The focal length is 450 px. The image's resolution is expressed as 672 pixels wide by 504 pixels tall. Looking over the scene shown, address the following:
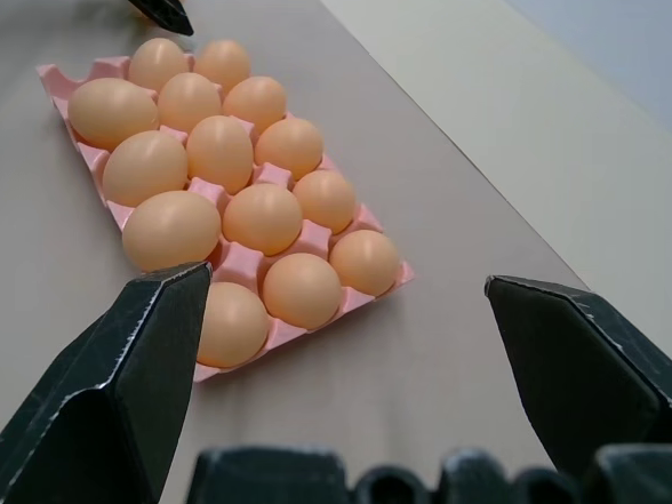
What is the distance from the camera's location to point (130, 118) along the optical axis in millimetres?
248

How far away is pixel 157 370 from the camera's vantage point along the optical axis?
0.222ft

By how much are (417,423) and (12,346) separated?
0.196 metres

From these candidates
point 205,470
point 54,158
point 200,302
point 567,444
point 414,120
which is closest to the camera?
point 205,470

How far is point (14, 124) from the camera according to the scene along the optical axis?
0.917ft

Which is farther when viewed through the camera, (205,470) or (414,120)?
(414,120)

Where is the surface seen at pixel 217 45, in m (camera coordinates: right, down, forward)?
(-0.086, -0.151, 0.324)

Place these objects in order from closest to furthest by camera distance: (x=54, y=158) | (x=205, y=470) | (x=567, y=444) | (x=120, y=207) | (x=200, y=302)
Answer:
(x=205, y=470) < (x=567, y=444) < (x=200, y=302) < (x=120, y=207) < (x=54, y=158)

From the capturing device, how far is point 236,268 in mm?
223

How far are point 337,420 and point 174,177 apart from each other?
0.150 m

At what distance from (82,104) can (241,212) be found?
0.109 m

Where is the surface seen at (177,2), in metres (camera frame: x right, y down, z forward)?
(-0.130, -0.205, 0.364)

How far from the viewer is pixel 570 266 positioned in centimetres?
35.7

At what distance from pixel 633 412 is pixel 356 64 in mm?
460

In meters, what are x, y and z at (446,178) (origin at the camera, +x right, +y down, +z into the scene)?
(0.093, -0.062, 0.384)

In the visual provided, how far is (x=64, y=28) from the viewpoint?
0.354 metres

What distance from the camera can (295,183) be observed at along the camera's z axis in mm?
285

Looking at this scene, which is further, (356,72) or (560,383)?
(356,72)

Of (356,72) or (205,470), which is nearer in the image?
(205,470)

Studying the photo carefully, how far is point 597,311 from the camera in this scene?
0.237 feet

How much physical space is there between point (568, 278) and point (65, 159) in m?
0.362

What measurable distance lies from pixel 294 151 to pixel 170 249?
11.0cm

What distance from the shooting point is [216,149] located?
253mm
